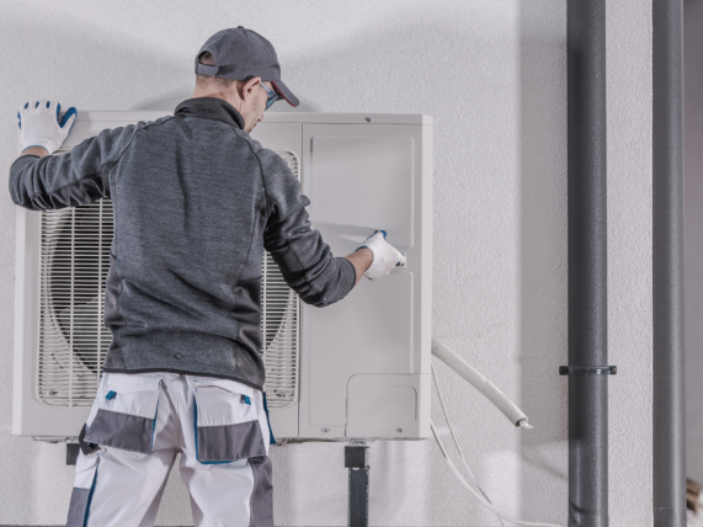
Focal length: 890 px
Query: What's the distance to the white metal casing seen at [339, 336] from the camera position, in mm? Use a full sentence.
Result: Relative to the camera, the white metal casing seen at [339, 336] sits at a depth of 2227 mm.
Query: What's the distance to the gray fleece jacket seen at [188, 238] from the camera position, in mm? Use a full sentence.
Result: Relative to the camera, the gray fleece jacket seen at [188, 238] sits at a depth of 1856 mm.
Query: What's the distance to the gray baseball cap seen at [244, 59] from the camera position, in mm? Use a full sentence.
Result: Relative to the camera, the gray baseball cap seen at [244, 59] sits at a depth of 1971 mm.
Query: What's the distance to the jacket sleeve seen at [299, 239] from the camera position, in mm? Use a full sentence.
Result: Relative to the camera, the jacket sleeve seen at [299, 239] sits at a depth of 1961 mm.
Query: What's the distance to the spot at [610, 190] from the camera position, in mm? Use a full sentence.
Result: Relative to the camera, the spot at [610, 190] sits at a depth of 2602 mm.
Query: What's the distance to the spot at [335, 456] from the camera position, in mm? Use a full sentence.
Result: Relative to the camera, the spot at [335, 456] sits at a depth of 2561 mm.
